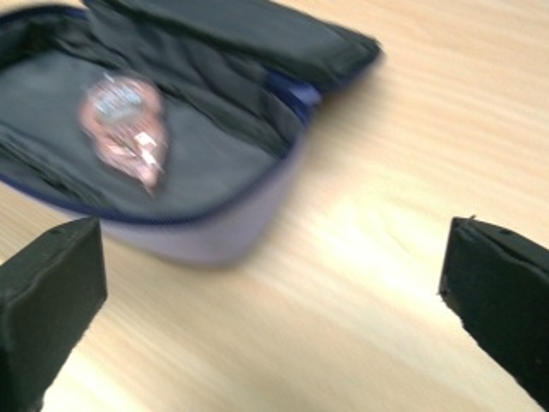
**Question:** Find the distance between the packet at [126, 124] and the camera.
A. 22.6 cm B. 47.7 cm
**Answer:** A.

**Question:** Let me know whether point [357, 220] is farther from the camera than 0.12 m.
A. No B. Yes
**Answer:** B.

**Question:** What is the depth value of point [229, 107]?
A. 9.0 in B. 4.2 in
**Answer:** A.

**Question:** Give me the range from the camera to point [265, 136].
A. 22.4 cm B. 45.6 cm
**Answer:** A.

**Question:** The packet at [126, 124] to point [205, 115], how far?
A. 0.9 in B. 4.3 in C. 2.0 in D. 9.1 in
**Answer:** C.

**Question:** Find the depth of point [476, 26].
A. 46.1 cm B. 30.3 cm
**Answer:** B.

